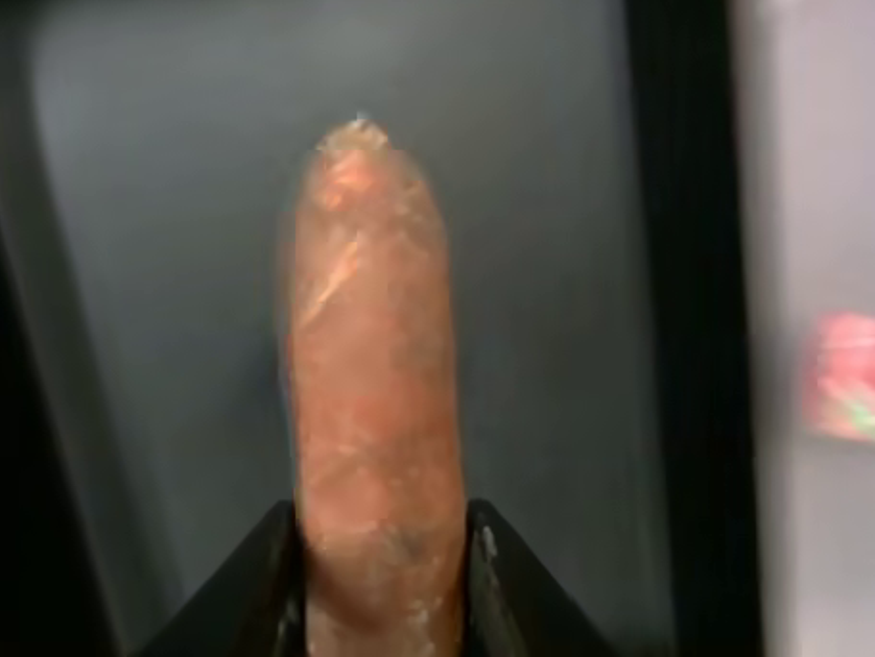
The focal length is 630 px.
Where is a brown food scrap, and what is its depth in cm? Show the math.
Pixel: (373, 346)
Edge pixels: (293, 395), (454, 384)
Apparent size = √((454 − 293)² + (395 − 384)²) = 161 px
Actual size ≈ 2.2 cm
Depth = focal length × actual size ÷ apparent size = 630 × 2.2 ÷ 161 = 8.6 cm
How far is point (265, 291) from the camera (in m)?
0.165
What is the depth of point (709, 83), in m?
0.165
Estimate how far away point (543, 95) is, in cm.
16.3
